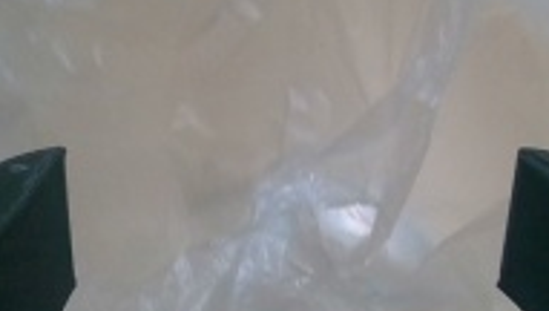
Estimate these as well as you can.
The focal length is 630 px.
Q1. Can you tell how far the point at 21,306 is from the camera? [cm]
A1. 7.7

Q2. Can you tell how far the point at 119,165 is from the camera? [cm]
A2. 26.6

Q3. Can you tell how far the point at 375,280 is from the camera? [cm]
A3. 24.6

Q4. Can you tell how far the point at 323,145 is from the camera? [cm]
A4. 26.9

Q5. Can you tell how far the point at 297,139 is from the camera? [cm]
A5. 27.1

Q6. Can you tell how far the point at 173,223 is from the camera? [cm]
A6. 26.4

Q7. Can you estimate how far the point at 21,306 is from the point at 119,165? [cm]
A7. 19.3

